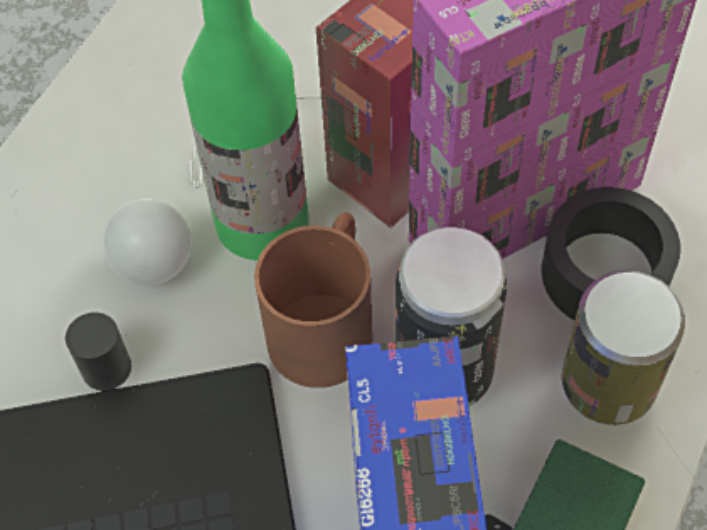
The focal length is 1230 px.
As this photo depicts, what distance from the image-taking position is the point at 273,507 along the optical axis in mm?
879

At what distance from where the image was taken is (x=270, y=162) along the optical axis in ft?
2.913

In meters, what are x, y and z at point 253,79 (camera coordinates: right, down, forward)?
(-0.066, -0.123, 0.823)

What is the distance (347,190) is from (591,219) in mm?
201

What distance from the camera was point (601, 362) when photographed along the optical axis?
83.6 cm

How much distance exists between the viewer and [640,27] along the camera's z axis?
81.7 centimetres

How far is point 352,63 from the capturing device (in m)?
0.866

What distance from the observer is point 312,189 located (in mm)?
1030

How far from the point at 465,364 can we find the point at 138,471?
24.6 cm

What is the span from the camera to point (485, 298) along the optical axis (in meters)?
0.800

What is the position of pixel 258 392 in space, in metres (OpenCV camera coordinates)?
(-0.070, 0.095, 0.924)

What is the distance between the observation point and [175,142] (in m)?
1.058

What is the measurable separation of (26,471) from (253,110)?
306 millimetres
